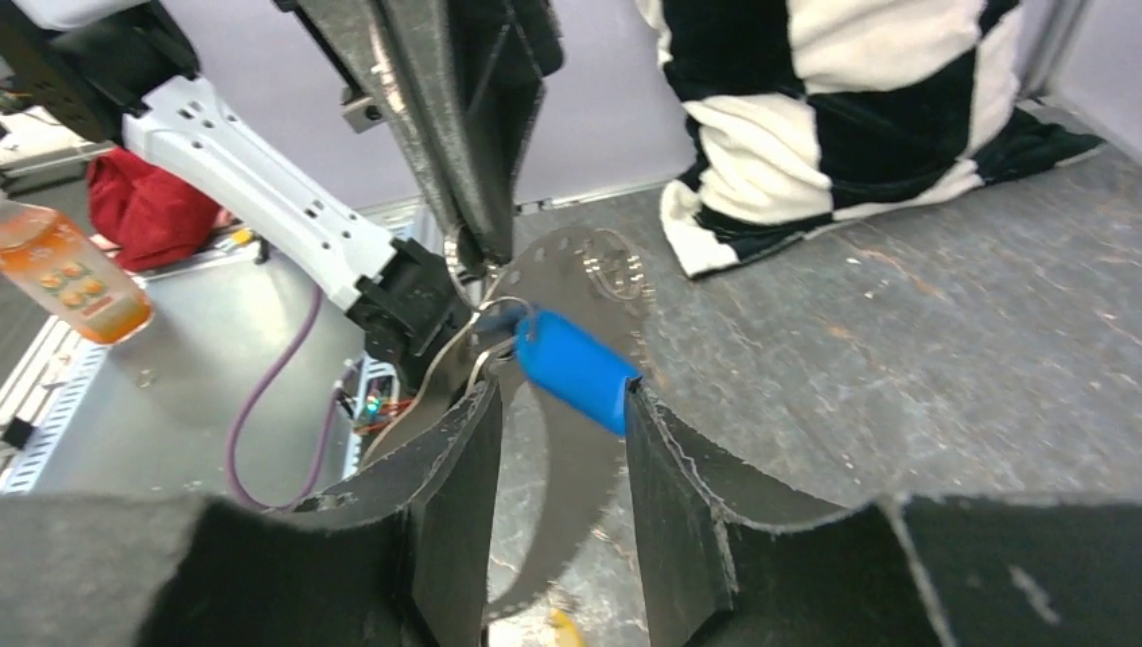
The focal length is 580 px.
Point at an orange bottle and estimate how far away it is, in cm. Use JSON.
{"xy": [53, 262], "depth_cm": 61.0}
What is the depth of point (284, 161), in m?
0.44
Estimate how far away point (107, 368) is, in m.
0.67
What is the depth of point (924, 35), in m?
0.47
